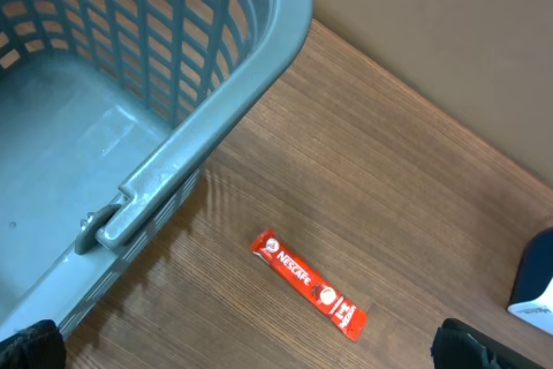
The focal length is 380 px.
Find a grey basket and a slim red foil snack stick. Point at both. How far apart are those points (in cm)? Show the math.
Grey basket: pixel (138, 76), depth: about 37.5 cm
Slim red foil snack stick: pixel (348, 317), depth: about 42.0 cm
Difference across the image: about 33.9 cm
Depth difference = 42.0 - 37.5 = 4.5 cm
Total distance = sqrt(difference across the image^2 + depth difference^2) = sqrt(33.9^2 + 4.5^2) = 34.2 cm
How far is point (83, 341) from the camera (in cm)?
38.0
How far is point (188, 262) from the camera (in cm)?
41.6
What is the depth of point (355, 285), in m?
0.437
